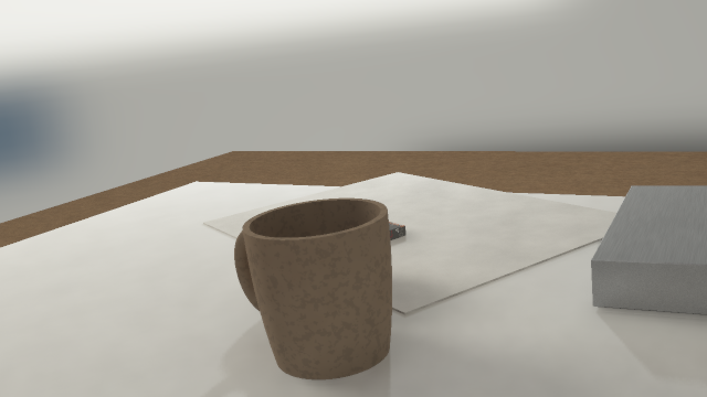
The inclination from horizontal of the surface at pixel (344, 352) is 82°.
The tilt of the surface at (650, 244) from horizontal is 0°.
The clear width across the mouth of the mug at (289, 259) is 83 mm.
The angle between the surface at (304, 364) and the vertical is 10°.
